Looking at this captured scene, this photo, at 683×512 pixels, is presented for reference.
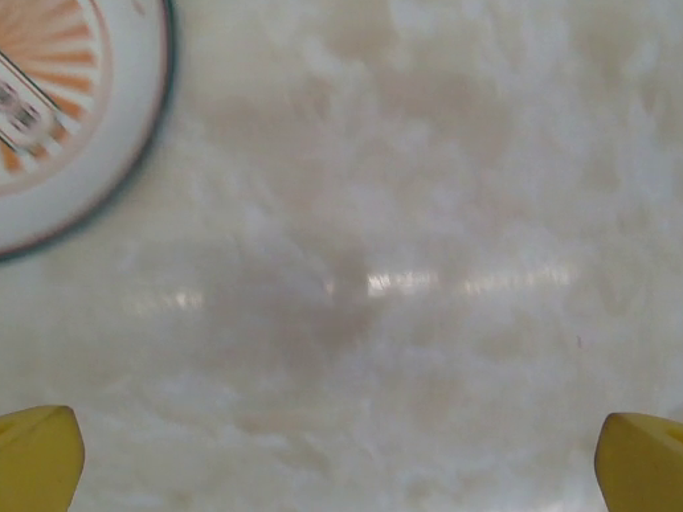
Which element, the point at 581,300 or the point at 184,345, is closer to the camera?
the point at 184,345

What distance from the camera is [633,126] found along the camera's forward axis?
0.28 metres

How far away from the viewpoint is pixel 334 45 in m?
0.26

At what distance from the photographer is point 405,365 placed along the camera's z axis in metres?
0.27

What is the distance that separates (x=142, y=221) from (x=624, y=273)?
253 millimetres

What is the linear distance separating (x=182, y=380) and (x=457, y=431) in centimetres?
14.4

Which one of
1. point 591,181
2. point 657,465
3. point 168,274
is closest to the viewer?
point 657,465

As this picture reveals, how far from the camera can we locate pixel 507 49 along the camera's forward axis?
0.884ft

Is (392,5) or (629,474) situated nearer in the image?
(629,474)

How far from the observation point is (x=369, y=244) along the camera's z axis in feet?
0.87

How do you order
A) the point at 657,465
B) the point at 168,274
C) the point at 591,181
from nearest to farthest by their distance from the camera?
the point at 657,465, the point at 168,274, the point at 591,181

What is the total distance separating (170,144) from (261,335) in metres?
0.10

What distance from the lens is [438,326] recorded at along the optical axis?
0.891ft

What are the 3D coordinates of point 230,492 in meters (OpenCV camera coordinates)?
(-0.056, 0.119, 0.263)

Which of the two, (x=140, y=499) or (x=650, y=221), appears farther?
(x=650, y=221)

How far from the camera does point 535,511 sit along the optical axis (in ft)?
0.93

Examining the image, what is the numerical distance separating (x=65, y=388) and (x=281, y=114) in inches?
6.72

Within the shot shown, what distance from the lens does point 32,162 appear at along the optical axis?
0.801ft

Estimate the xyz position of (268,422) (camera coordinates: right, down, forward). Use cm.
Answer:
(-3.7, 8.4, 26.3)

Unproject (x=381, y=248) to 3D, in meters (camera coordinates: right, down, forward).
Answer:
(0.020, -0.004, 0.266)

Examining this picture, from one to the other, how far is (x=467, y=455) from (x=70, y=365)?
20.7 cm

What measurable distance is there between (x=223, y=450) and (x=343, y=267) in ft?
0.36

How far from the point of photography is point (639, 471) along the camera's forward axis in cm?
8.4
